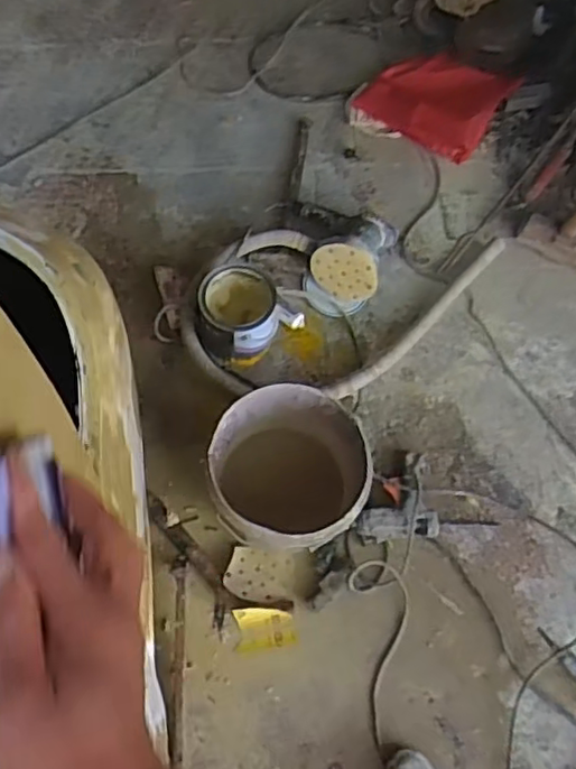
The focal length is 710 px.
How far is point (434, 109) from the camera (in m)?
1.612
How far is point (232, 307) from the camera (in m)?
1.361
